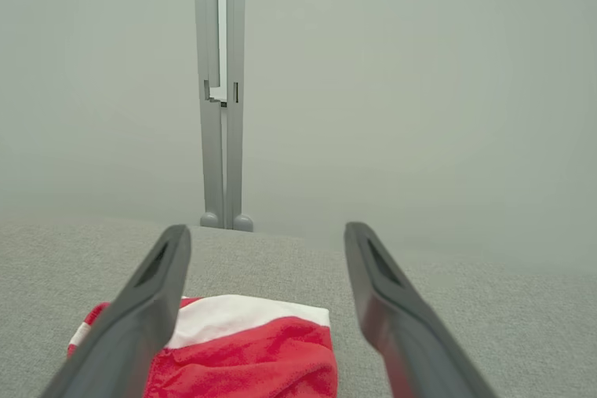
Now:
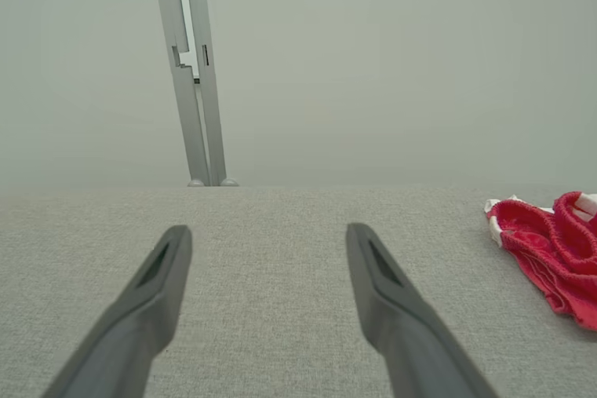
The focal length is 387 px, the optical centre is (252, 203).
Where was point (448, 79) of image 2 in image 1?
[478, 143]
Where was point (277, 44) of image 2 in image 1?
[308, 89]
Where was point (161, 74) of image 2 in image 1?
[186, 103]
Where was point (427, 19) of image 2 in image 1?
[463, 81]
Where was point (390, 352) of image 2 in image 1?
on the gripper
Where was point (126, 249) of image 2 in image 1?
hidden
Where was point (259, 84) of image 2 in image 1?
[285, 126]
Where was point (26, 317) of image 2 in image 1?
[22, 368]
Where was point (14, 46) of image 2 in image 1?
[47, 61]
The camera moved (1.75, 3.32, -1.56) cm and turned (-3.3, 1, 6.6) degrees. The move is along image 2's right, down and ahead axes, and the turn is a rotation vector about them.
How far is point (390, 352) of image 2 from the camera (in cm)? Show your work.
Match in image 1: it moves with the camera, so can't triangulate
Estimated depth ≈ 7.8 cm
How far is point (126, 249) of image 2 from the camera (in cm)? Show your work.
Match in image 1: hidden, so can't triangulate
Estimated depth ≈ 35.7 cm
